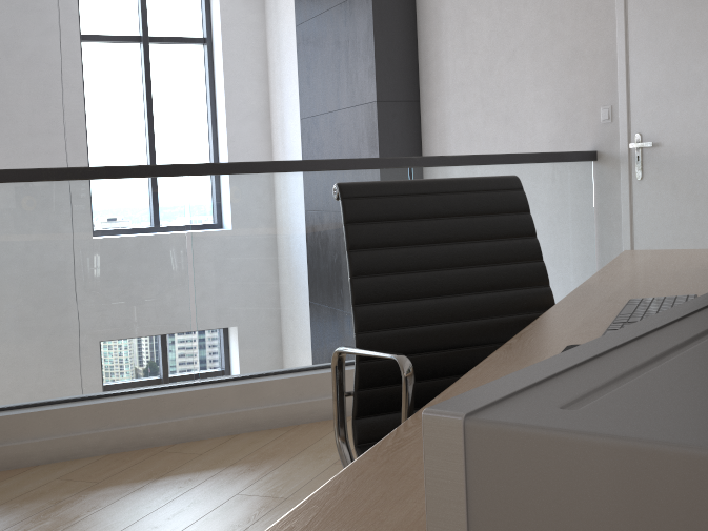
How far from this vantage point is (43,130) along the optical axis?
8382 mm

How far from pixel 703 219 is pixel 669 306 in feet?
8.38

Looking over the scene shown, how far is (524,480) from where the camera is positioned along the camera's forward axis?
244 mm

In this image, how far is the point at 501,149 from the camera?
5.32 m

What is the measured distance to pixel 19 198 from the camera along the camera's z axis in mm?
3533

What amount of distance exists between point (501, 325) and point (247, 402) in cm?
200

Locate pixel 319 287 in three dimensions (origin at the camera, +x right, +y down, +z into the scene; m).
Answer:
(-0.15, 0.09, 4.02)

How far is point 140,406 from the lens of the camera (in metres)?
3.66

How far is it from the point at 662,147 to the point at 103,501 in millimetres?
2721

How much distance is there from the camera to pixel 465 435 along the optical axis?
254 millimetres

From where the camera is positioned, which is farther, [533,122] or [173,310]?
[533,122]

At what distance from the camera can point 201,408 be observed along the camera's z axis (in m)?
3.76

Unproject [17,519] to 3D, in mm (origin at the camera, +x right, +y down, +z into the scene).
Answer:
(-1037, 784, 2938)

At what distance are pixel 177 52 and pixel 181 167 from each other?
5.87 metres

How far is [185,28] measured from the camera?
9273mm

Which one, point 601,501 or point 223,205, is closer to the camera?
point 601,501

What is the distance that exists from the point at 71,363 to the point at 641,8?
9.43 feet

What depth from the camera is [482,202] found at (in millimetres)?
2080

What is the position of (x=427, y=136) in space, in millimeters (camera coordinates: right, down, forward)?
(488, -857, 6144)

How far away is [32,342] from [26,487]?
1.90 feet

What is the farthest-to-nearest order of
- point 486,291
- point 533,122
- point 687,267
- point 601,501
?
point 533,122 > point 687,267 > point 486,291 > point 601,501

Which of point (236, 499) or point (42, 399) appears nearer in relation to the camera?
point (236, 499)

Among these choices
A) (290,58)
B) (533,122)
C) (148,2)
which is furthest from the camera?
(148,2)
